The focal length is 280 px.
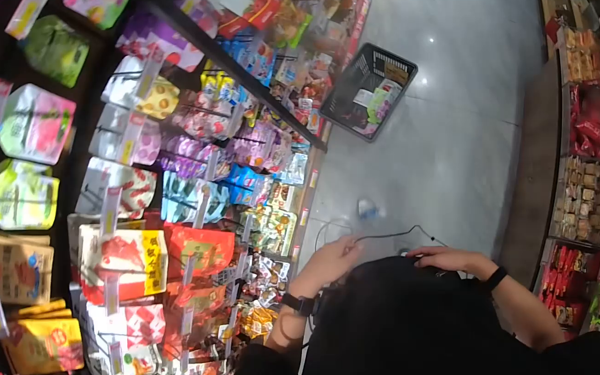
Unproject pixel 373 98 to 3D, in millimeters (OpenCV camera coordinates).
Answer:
(383, -481, 1435)

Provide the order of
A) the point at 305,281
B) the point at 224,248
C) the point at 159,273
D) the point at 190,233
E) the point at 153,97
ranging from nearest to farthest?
the point at 305,281, the point at 153,97, the point at 159,273, the point at 190,233, the point at 224,248

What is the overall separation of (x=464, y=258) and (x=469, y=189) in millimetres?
1100

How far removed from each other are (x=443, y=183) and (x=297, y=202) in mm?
798

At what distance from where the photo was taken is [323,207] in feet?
5.182

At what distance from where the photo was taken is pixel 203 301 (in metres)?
0.872

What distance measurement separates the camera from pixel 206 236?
881 mm

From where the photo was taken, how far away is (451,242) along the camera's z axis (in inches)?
54.25

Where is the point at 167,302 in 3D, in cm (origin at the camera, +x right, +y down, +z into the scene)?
(-44.3, 36.2, 78.6)

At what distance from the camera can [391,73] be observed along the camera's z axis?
4.641ft

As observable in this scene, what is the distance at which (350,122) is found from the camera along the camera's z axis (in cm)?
152.3

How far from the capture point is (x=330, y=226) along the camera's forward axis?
151.6 centimetres

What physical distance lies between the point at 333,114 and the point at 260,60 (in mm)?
707

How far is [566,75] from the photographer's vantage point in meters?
0.665

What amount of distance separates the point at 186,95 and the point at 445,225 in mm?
1410

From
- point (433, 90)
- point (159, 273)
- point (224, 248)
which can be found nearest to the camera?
point (159, 273)

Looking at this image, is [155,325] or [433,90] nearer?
[155,325]

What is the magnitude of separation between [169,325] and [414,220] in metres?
1.274

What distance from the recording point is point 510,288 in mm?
379

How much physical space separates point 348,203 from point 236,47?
1.015 meters

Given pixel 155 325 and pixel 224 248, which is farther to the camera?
pixel 224 248

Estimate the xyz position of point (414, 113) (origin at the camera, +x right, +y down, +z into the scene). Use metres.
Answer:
(0.612, -0.407, 1.405)

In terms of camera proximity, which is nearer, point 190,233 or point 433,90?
point 190,233
